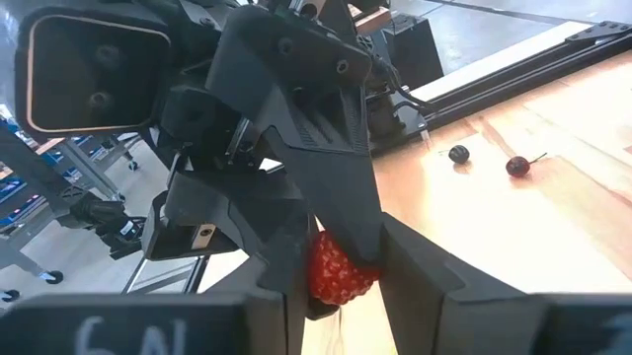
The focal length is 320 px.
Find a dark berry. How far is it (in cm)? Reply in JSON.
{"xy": [459, 153], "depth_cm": 42.9}
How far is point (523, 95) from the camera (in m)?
0.488
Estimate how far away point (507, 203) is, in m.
0.346
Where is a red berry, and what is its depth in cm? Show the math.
Pixel: (339, 281)
Opposite edges: (316, 297), (347, 257)
Size in pixels = sqrt((347 - 316)**2 + (297 - 257)**2) = 51 px
Actual size ~ 1.4 cm
Depth = focal length * actual size / size in pixels = 320 * 1.4 / 51 = 8.8 cm
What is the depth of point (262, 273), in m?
0.064
